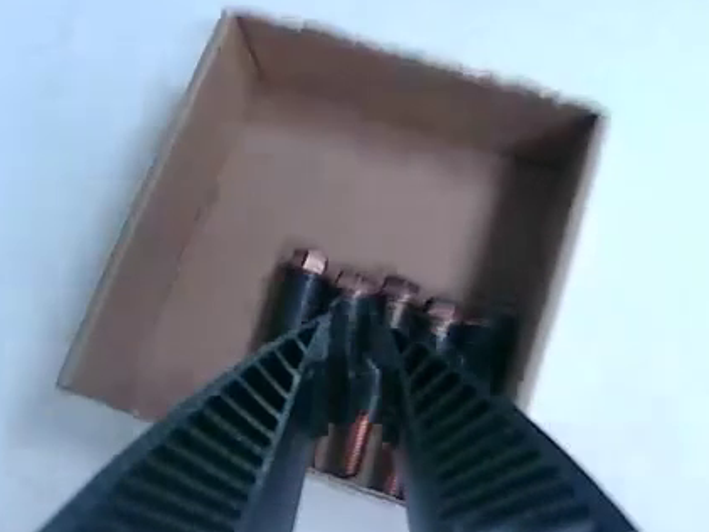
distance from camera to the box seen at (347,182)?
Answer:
31.9 cm
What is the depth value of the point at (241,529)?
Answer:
8.9 cm
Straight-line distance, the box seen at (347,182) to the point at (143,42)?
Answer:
11.6 cm
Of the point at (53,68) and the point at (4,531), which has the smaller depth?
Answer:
the point at (4,531)
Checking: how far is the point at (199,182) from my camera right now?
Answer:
31.2 cm
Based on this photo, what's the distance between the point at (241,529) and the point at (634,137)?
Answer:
27.3 cm
